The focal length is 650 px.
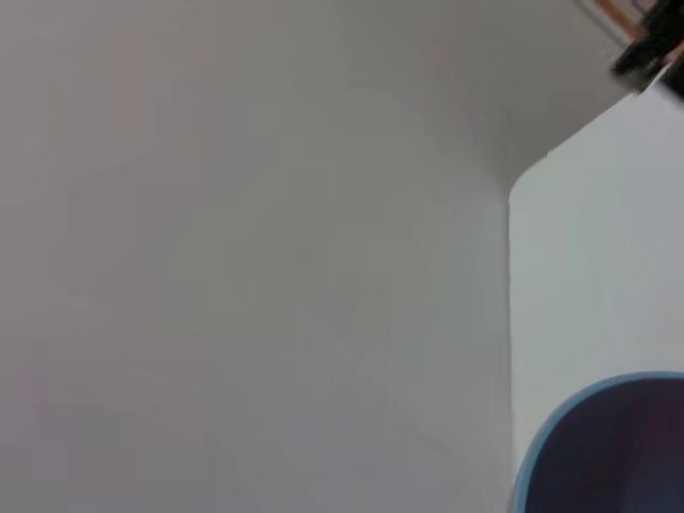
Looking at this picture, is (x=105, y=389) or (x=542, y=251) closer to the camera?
(x=105, y=389)

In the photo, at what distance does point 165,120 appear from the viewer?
1.411ft

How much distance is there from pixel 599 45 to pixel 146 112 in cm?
87.0

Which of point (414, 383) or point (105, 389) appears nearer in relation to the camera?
point (105, 389)

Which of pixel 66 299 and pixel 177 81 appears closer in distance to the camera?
pixel 66 299

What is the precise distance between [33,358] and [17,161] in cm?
11.0

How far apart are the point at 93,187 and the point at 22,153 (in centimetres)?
4.0

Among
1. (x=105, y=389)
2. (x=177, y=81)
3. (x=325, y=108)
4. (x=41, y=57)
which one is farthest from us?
(x=325, y=108)

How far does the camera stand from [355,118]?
0.566 metres

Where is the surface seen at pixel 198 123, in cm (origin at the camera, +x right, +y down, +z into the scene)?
(-9.3, -9.3, 44.8)

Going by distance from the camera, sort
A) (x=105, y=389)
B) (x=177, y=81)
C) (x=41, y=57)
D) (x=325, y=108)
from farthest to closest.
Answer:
(x=325, y=108) > (x=177, y=81) > (x=41, y=57) > (x=105, y=389)

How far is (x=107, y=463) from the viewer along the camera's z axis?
31.9 centimetres

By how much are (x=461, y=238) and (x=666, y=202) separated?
16.7 centimetres

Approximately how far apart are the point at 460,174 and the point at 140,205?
34.1 centimetres

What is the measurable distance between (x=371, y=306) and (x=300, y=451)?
0.129 m

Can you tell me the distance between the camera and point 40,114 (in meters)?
0.373

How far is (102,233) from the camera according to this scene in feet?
1.207

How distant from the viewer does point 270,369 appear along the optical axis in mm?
399

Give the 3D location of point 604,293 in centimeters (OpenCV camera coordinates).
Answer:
(20.0, 2.5, 48.6)

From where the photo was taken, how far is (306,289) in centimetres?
44.6

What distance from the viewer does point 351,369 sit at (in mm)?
438

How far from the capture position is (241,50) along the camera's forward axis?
19.92 inches

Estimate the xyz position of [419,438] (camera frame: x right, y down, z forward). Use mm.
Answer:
(58, 122, 445)
